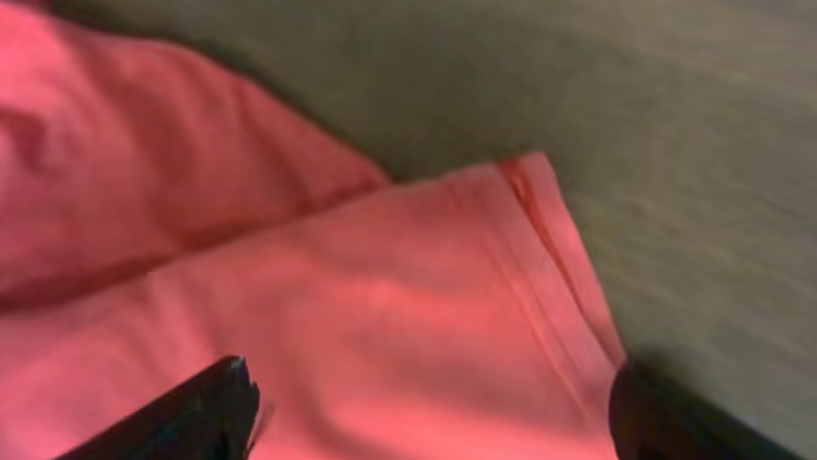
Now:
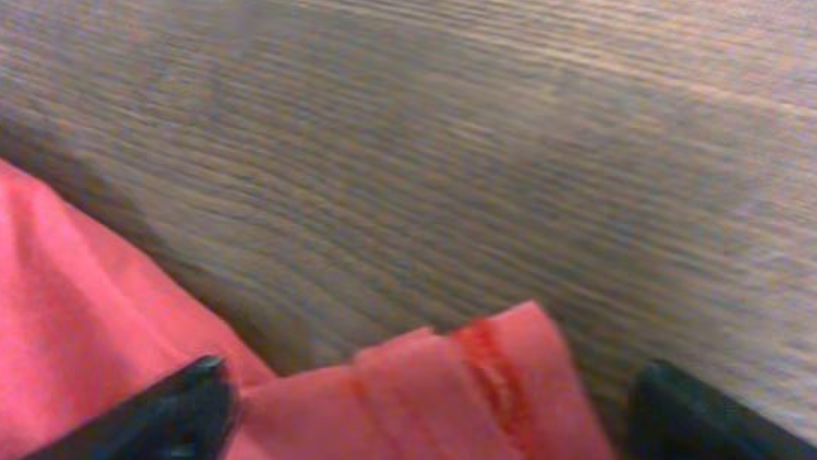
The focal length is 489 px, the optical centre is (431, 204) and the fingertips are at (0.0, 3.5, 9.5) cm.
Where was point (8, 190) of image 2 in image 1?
[229, 82]
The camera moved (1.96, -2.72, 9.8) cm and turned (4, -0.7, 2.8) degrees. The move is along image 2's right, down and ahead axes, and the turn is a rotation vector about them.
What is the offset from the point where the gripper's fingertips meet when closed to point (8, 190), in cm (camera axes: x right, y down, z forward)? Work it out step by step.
In image 1: (229, 82)
Lens distortion: small
Without the rotation = (229, 82) rotated by (-4, 0.7, -2.8) degrees = (234, 128)
Shift in x = 234 - 8 = 226 px
Pixels from centre = 234 - 431 = -197 px
Depth = (focal length * move right - pixels from centre * move ahead) / shift = (489 * 1.96 - (-197) * 9.8) / 226 = (958.44 - (-1930.6)) / 226 = 2889.04 / 226 = 12.8 cm
Right of the camera = (x - centre x) * depth / focal length = (8 - 431) * 12.8 / 489 = -11.1 cm
Down from the camera = (y - centre y) * depth / focal length = (190 - 204) * 12.8 / 489 = -0.4 cm
Offset = (right, down, depth) - fingertips = (-11.1, -0.4, 12.8) - (0.0, 3.5, 9.5) = (-11.1, -3.9, 3.3) cm
Between the fingers? no
